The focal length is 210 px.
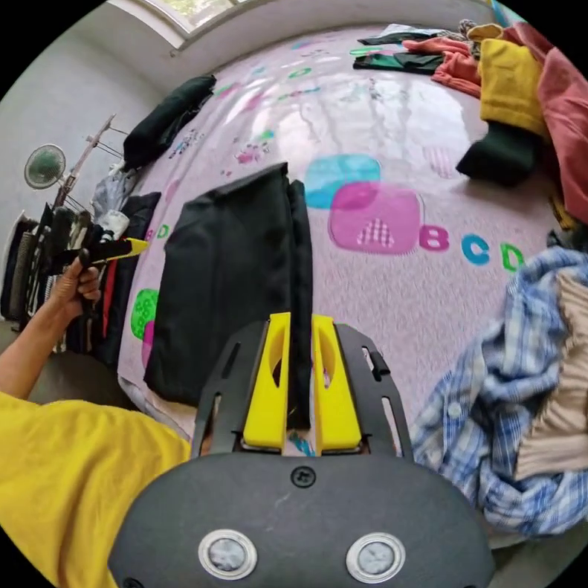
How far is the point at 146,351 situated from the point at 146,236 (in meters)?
0.321

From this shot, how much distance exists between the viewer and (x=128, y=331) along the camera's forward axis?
0.390 meters

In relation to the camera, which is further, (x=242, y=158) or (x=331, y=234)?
(x=242, y=158)

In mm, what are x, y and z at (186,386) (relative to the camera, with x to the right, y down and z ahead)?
(-161, 135, 266)

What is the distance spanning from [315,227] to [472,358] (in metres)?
0.236

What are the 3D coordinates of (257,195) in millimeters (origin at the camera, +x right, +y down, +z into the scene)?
(-55, -149, 297)

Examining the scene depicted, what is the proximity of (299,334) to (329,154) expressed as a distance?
0.288m

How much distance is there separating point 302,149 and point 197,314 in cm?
33.2

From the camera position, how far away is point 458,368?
0.148m

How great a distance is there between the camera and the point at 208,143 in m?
0.482

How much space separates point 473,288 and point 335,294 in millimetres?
162

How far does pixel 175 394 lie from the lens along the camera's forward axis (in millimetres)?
273

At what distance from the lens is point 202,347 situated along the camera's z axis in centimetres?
27.0

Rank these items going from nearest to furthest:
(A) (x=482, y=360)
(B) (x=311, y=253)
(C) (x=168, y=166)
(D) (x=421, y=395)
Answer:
(A) (x=482, y=360), (D) (x=421, y=395), (B) (x=311, y=253), (C) (x=168, y=166)

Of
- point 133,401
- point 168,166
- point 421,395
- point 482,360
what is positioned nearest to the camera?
point 482,360

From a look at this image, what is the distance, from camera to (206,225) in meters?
0.319

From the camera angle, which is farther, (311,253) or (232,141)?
(232,141)

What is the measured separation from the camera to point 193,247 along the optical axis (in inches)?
12.40

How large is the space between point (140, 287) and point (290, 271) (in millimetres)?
386

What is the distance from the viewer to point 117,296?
440 mm

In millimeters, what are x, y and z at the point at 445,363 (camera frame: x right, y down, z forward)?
(158, 69, 174)

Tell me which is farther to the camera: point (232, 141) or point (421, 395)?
point (232, 141)

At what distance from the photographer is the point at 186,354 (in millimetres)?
277
